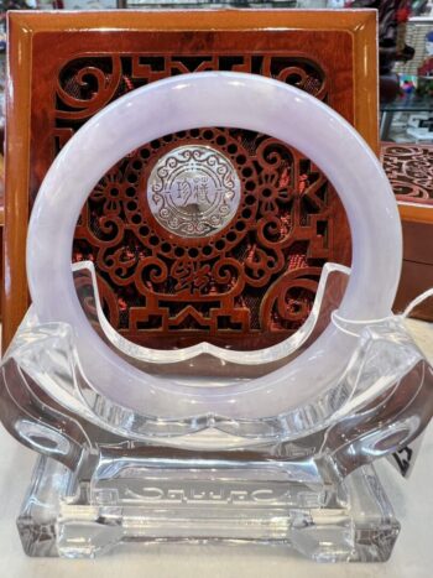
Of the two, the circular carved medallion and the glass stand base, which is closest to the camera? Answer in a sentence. Of the circular carved medallion and the glass stand base, the one in front from the camera's view is the glass stand base.
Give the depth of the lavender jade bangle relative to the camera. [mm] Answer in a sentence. Along the camera's viewing axis, the lavender jade bangle is 173 millimeters out.
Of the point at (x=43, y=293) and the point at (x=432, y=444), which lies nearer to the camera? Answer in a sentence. In the comparison between the point at (x=43, y=293) and the point at (x=432, y=444), the closer to the camera is the point at (x=43, y=293).
